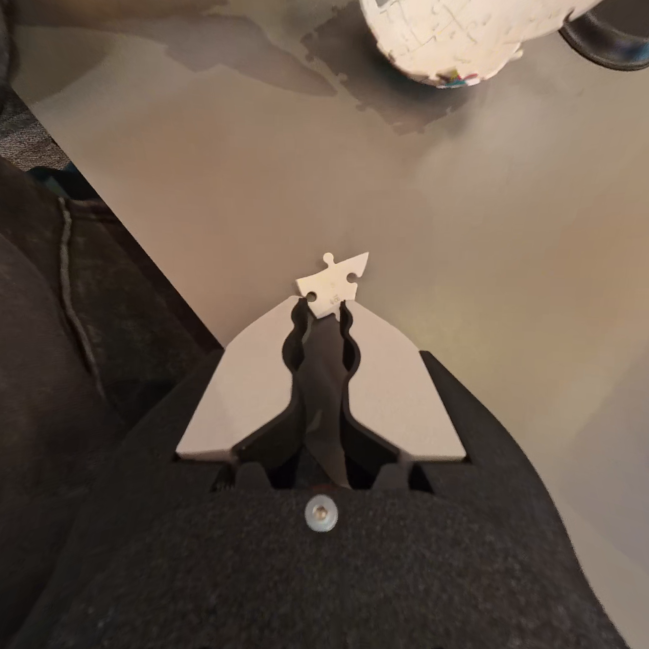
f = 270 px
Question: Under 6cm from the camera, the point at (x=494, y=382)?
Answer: no

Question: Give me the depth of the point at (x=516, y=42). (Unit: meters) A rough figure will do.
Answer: It's roughly 0.16m from the lens.

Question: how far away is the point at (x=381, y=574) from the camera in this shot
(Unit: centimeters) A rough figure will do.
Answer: The depth is 4cm.

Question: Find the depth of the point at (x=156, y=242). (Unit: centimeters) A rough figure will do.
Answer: The depth is 14cm.

